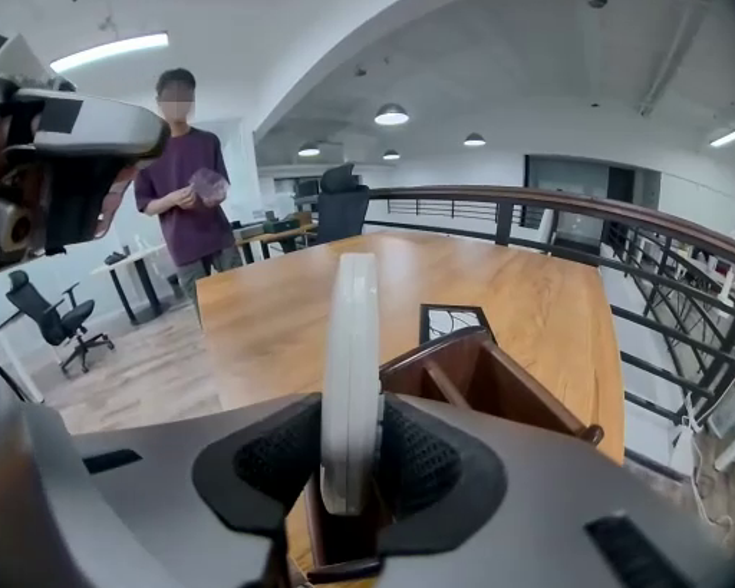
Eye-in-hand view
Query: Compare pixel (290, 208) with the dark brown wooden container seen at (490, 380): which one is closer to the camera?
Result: the dark brown wooden container seen at (490, 380)
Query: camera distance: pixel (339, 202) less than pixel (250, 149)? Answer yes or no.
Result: yes
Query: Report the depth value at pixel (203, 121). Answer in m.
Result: 2.06 m
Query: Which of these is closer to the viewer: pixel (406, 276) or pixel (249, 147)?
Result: pixel (406, 276)
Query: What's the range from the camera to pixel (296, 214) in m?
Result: 1.73 m
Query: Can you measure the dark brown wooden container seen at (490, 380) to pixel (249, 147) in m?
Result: 3.91 m
